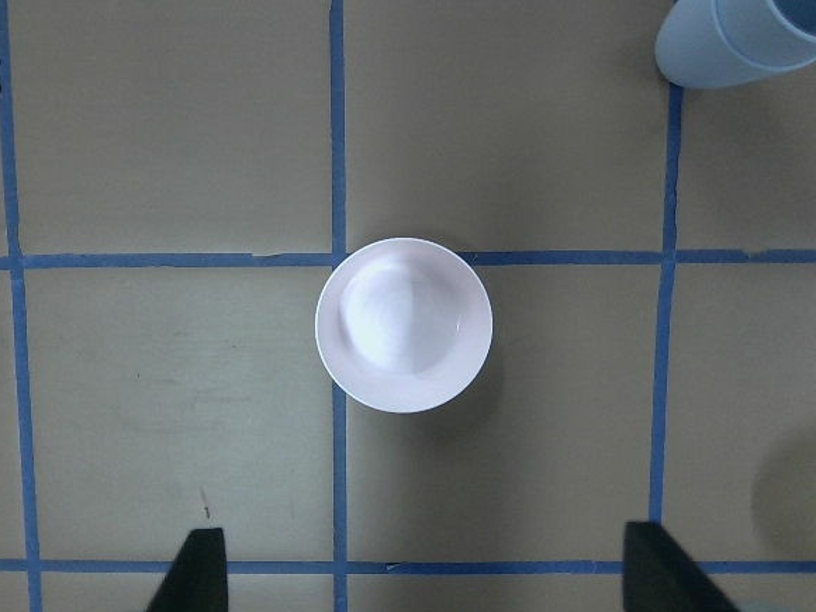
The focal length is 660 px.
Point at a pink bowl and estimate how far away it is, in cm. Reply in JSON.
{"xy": [404, 324], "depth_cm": 47.6}
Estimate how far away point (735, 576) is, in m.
0.50
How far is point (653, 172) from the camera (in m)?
0.47
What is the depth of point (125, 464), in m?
0.50
